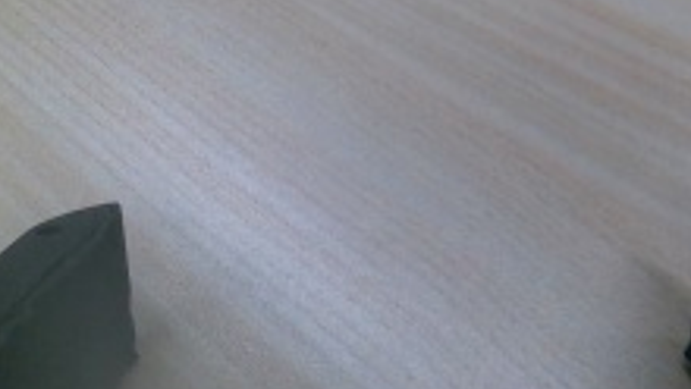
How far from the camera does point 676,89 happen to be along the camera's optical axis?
121 mm

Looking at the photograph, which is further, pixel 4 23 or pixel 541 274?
pixel 4 23

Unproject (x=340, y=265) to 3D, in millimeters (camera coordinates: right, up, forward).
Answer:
(-1, -11, 105)

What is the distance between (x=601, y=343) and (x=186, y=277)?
6.3cm

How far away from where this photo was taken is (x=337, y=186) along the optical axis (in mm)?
112

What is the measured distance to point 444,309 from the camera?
0.102 metres

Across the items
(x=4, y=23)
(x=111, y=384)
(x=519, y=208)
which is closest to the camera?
(x=111, y=384)

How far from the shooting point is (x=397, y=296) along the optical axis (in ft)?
0.337

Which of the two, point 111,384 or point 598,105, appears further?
point 598,105

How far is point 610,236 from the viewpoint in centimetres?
10.7

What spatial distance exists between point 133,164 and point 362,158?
0.126ft

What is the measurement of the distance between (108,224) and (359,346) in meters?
0.039

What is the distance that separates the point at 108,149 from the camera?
0.381 ft

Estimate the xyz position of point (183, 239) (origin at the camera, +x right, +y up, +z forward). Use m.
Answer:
(-0.025, -0.007, 0.108)

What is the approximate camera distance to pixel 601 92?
0.121 m

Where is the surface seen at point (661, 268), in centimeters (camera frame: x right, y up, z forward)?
(4.9, -1.1, 10.4)

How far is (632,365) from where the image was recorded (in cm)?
9.7

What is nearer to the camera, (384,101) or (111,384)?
(111,384)

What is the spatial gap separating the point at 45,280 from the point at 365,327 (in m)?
0.047

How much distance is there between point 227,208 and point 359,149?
0.024m

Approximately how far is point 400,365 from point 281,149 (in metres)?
0.041

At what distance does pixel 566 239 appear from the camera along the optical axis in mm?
107

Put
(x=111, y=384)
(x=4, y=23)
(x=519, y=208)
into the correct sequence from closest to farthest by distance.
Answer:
(x=111, y=384), (x=519, y=208), (x=4, y=23)
